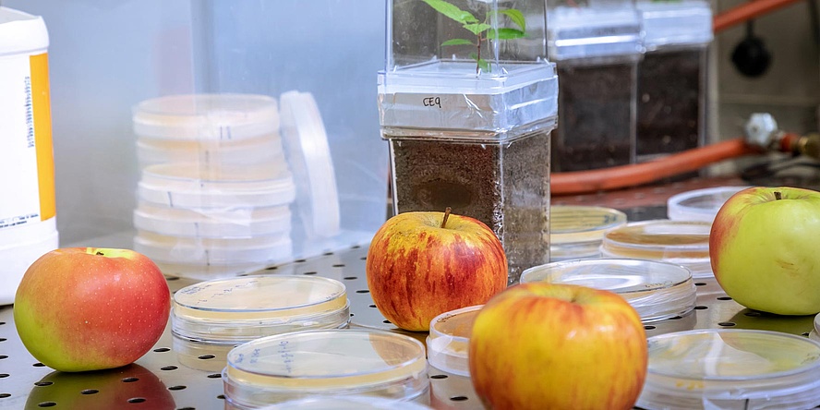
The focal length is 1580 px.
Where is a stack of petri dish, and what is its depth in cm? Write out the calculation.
Location: (212, 185)
Opposite edges: (199, 94), (225, 273)
Apparent size = sqrt((225 - 199)**2 + (273 - 94)**2) = 181 px
Actual size ~ 11.0 cm
Distance = focal length * actual size / apparent size = 1580 * 11.0 / 181 = 96.0 cm
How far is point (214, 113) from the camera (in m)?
0.944
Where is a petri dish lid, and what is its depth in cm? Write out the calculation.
Location: (326, 366)
Opposite edges: (223, 371), (426, 362)
Apparent size = sqrt((426 - 223)**2 + (371 - 362)**2) = 203 px
Actual size ~ 9.4 cm
Distance = focal length * actual size / apparent size = 1580 * 9.4 / 203 = 73.2 cm
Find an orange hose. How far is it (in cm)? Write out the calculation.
Location: (647, 169)
Opposite edges: (549, 189), (756, 147)
Apparent size = sqrt((756 - 549)**2 + (189 - 147)**2) = 211 px
Actual size ~ 16.8 cm
Distance = focal length * actual size / apparent size = 1580 * 16.8 / 211 = 125.8 cm
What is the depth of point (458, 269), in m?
0.788
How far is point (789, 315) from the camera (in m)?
0.829
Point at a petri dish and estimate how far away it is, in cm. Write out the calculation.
Location: (258, 307)
Opposite edges: (171, 314), (346, 299)
Apparent size = sqrt((346 - 171)**2 + (314 - 299)**2) = 176 px
Actual size ~ 9.2 cm
Distance = focal length * actual size / apparent size = 1580 * 9.2 / 176 = 82.6 cm
